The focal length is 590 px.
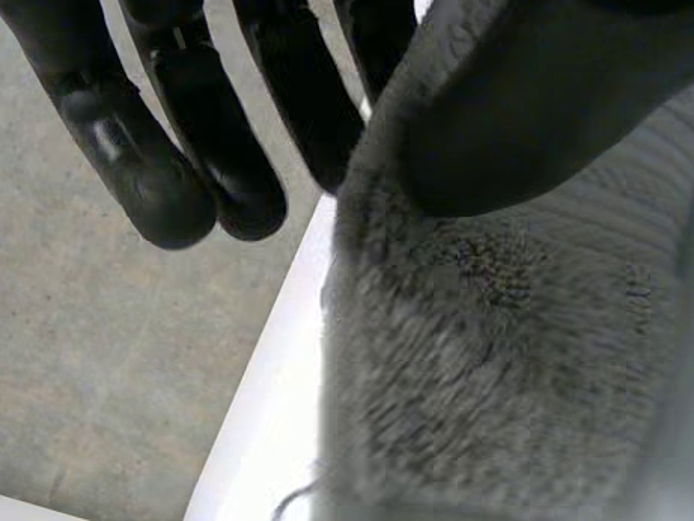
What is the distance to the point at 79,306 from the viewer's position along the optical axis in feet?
1.99

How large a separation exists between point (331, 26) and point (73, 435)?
1.726ft

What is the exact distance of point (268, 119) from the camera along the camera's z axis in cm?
65.0

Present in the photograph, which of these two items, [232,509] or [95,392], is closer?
[232,509]

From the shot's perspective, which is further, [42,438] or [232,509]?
[42,438]

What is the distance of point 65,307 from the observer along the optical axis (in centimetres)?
60.2

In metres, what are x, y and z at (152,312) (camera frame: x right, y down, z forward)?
(-0.207, 0.055, 0.627)

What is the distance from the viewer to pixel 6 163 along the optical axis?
0.58 m

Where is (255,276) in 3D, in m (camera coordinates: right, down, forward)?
(-0.102, 0.017, 0.656)

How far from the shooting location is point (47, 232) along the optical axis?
0.59m

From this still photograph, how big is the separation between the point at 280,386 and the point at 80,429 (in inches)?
9.37

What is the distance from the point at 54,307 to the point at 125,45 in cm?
28.0

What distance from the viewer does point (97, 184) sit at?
23.77 inches

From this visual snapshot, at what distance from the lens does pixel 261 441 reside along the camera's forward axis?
1.712 ft

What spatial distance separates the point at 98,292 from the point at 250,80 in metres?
0.28

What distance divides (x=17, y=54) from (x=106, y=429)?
394mm

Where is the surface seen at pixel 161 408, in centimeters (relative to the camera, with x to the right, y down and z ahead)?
(-19.9, 15.9, 63.6)

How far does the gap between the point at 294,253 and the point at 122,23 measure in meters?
0.30

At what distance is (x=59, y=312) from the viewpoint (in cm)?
60.0

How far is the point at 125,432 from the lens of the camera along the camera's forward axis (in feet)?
2.06
